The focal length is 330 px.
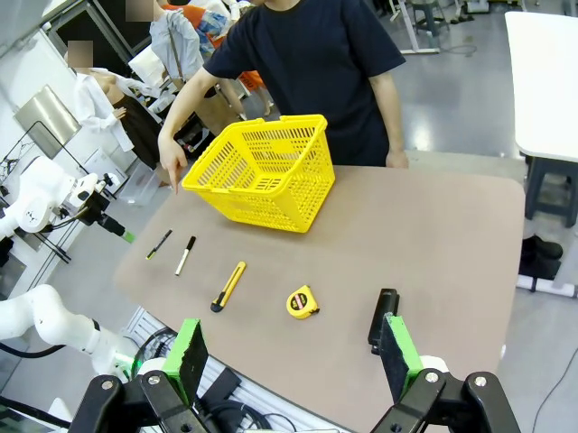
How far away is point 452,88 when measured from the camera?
92.30 inches

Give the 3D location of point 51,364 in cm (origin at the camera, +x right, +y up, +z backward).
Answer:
(-226.2, -133.7, -232.9)

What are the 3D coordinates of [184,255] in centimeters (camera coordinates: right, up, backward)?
(-31.5, -9.5, -95.6)

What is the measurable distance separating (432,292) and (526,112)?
24.75 inches

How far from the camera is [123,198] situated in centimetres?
349.1

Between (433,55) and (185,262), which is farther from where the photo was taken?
(433,55)

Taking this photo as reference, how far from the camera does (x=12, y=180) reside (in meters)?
2.84

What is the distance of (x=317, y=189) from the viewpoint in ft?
2.58

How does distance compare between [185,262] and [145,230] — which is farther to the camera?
[145,230]

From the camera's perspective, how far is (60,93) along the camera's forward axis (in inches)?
122.83

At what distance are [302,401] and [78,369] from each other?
2.52m

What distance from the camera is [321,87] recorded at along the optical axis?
33.75 inches

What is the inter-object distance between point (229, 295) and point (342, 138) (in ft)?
1.85

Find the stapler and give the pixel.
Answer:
(379, 314)

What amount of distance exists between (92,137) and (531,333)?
4664mm

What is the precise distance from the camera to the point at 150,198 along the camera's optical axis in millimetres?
3278

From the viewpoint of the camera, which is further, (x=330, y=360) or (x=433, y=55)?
(x=433, y=55)

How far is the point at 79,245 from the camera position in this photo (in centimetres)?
348.7
